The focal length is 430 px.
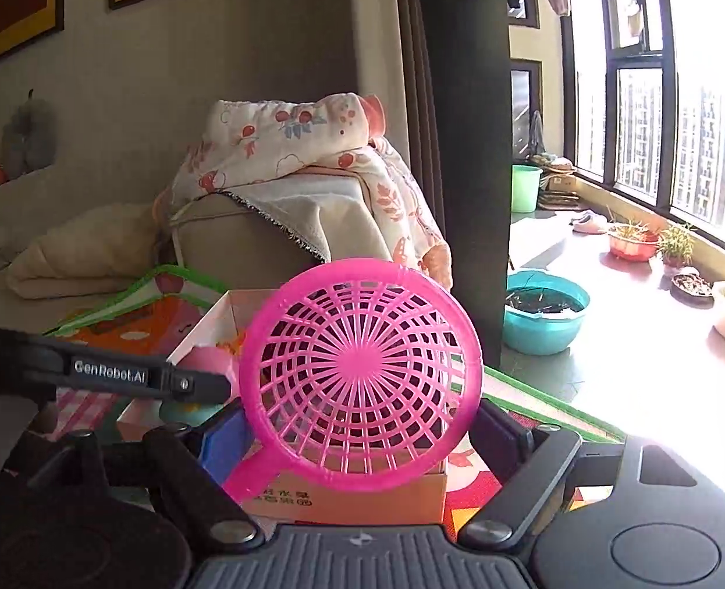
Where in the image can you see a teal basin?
(547, 311)

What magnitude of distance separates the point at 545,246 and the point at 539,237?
189 millimetres

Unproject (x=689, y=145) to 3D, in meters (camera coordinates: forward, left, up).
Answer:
(1.858, -1.879, 0.866)

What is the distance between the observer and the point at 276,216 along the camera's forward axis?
0.481 meters

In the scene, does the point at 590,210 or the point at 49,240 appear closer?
the point at 49,240

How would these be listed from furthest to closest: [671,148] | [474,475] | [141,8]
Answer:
[671,148] > [141,8] > [474,475]

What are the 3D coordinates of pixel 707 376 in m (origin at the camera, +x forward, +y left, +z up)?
(1.103, -1.167, -0.270)

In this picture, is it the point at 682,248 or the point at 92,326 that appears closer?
the point at 92,326

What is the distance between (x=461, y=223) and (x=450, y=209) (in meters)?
0.050

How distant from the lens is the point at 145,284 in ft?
1.802

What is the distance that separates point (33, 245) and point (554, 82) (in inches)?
147.44

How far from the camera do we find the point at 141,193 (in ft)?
3.555

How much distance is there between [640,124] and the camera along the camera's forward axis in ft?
7.540

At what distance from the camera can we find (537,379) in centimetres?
122.0

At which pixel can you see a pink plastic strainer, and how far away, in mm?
(361,372), 124 mm

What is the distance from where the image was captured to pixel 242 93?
1.219 m

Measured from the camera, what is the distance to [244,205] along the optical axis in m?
0.512

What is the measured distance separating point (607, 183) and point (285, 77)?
2652mm

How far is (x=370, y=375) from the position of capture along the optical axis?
12.6 centimetres
